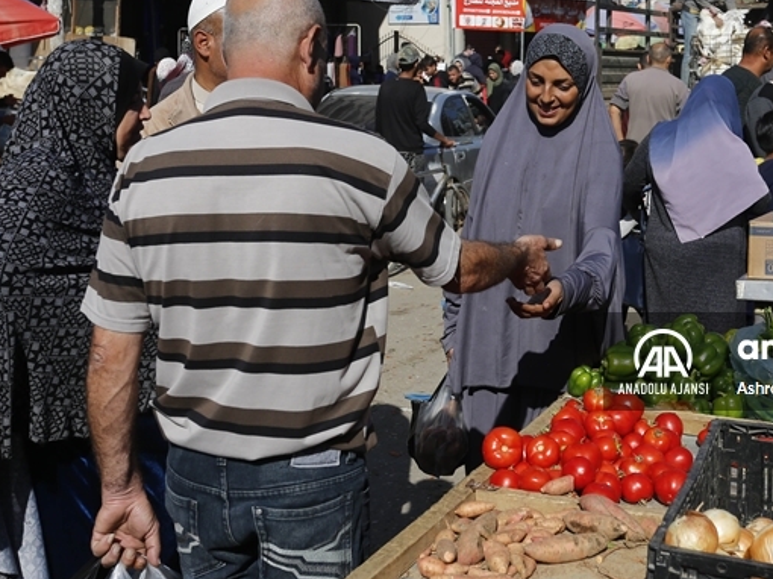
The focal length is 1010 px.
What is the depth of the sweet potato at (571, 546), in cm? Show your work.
Edge pixels: (525, 554), (609, 541)
Actual size ≈ 20.7 cm
Size in the image = √((609 - 525)² + (554 - 541)²) = 85 px
Depth = focal length · actual size / size in the image = 1010 · 20.7 / 85 = 246.0 cm
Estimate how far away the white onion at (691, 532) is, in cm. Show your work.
Edge pixels: (664, 537), (718, 538)
Actual size ≈ 11.7 cm
Size in the image = √((718 - 664)² + (538 - 537)²) = 54 px
Depth = focal length · actual size / size in the image = 1010 · 11.7 / 54 = 218.8 cm
